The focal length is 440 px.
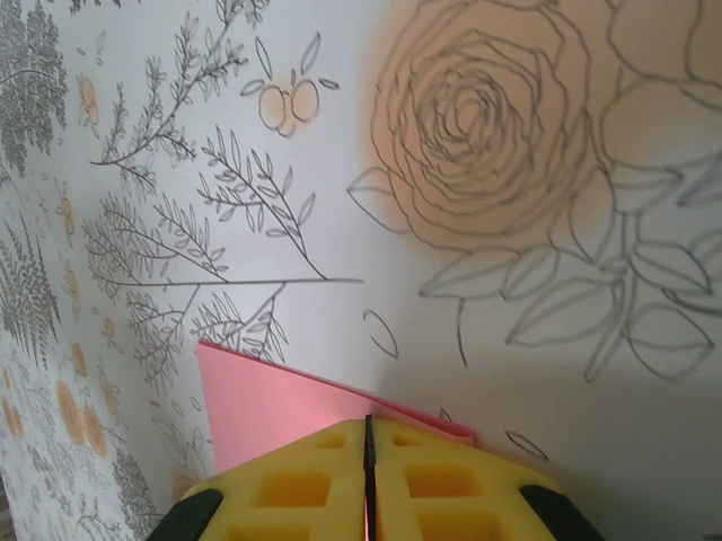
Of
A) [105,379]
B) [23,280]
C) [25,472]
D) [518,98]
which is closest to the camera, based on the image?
[518,98]

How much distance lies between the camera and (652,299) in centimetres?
5.7

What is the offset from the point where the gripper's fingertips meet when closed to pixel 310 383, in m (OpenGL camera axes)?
(-0.014, 0.008, -0.012)

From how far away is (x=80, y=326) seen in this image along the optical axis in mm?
214

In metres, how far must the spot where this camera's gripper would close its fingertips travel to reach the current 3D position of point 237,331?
0.050

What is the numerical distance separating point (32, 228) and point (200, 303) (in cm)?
17.2

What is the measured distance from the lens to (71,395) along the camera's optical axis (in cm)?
24.9

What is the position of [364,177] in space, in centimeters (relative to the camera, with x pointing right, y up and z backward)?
(0.0, 1.8, -8.4)

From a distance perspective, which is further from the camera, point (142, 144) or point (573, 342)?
point (142, 144)

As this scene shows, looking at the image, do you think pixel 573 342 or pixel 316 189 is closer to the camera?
pixel 573 342

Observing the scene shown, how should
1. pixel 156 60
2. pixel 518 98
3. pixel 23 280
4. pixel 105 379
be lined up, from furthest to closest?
pixel 23 280, pixel 105 379, pixel 156 60, pixel 518 98

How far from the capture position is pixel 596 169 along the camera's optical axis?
5.8 cm

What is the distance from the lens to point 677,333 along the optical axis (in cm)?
5.6

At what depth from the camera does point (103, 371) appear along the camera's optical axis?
0.204m

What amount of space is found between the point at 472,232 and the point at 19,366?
0.388 metres

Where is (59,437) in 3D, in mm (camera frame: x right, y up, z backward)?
(-201, -111, -287)

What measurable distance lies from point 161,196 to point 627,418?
0.133 m

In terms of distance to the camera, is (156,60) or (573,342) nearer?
(573,342)

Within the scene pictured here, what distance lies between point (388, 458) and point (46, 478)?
0.392 metres

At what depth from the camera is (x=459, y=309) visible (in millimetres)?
76

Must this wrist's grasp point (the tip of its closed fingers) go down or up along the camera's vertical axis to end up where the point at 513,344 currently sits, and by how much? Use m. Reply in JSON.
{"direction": "up", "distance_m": 0.024}

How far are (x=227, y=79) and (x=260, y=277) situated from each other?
0.049 meters

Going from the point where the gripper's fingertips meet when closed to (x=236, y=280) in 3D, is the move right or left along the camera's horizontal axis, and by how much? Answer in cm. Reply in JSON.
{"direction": "left", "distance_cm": 3.6}

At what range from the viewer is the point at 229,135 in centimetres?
10.9

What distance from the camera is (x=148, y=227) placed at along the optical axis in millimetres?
147

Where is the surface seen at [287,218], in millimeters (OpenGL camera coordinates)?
(-18, 12, -100)

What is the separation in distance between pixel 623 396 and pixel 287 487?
0.172ft
